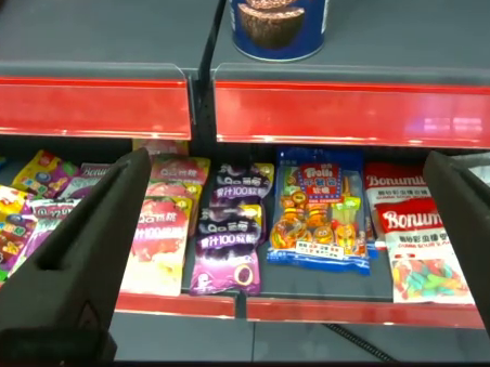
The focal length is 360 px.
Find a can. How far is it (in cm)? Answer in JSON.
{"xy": [279, 4], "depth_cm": 20.4}
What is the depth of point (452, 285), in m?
0.541
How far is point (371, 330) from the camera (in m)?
0.878
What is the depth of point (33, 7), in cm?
29.5
